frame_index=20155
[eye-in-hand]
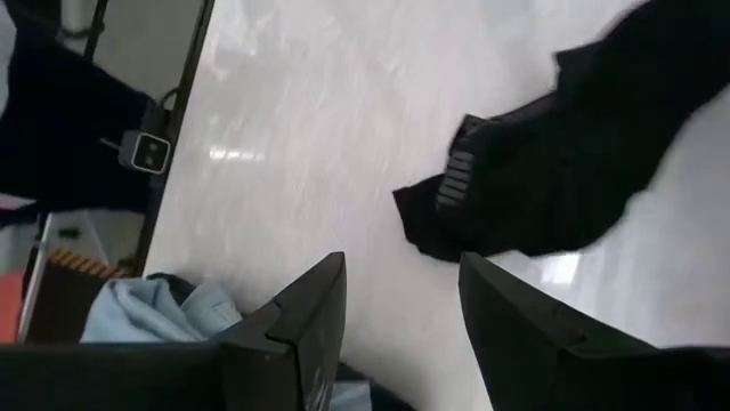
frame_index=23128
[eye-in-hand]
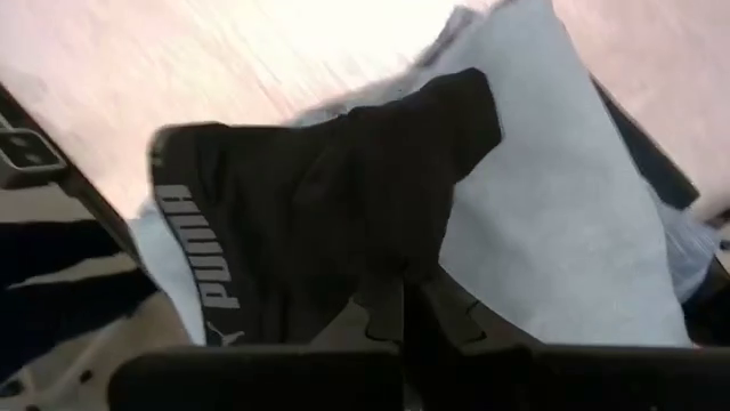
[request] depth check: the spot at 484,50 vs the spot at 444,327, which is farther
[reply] The spot at 484,50
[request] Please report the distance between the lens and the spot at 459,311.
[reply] 2.7 in
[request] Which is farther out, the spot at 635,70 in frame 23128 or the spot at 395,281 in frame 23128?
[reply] The spot at 635,70 in frame 23128
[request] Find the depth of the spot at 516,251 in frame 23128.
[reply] 8.8 in
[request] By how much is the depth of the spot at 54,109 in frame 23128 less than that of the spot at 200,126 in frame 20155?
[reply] 5.0 in
